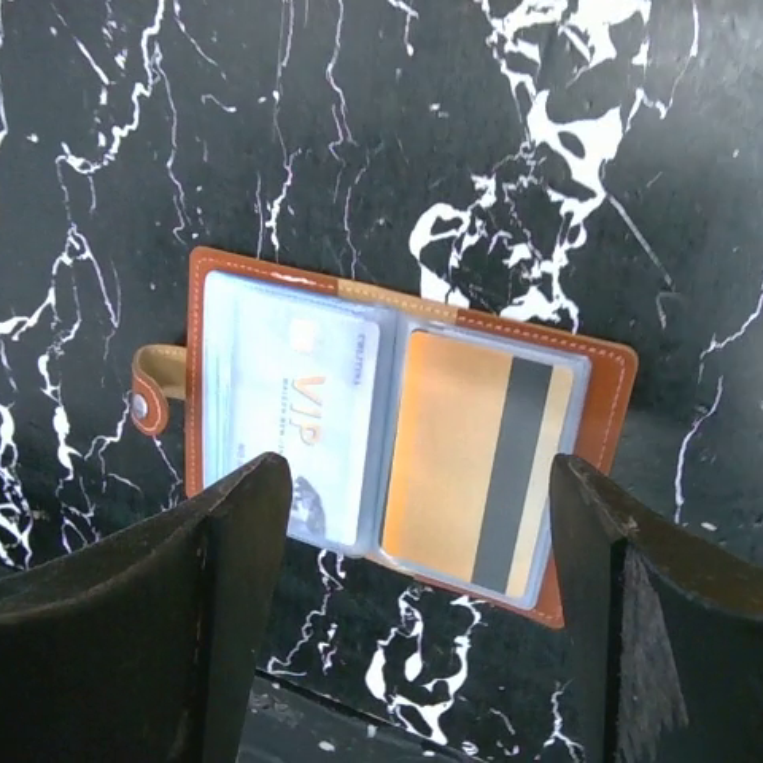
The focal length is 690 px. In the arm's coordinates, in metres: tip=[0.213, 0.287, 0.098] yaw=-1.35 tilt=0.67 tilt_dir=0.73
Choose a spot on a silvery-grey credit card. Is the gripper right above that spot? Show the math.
Silvery-grey credit card: pixel (288, 348)
Going straight down, the gripper lands at: (506, 379)
Error right in the image: about -0.077 m
Error up in the image: about 0.004 m
Image right, in the arm's axes = (cos(yaw), sin(yaw)) = (cos(-1.35), sin(-1.35)) = (0.219, -0.976)
Image up, in the arm's axes = (-sin(yaw), cos(yaw)) = (0.976, 0.219)
Move = error right * image right + error up * image up = -0.077 * (0.219, -0.976) + 0.004 * (0.976, 0.219) = (-0.013, 0.076) m
Goal = tip + move = (0.213, 0.287) + (-0.013, 0.076) = (0.200, 0.363) m
Length of the move = sqrt((-0.013)^2 + 0.076^2) = 0.077 m
Lined up (within 0.02 m)? 0.077 >= 0.02, so no
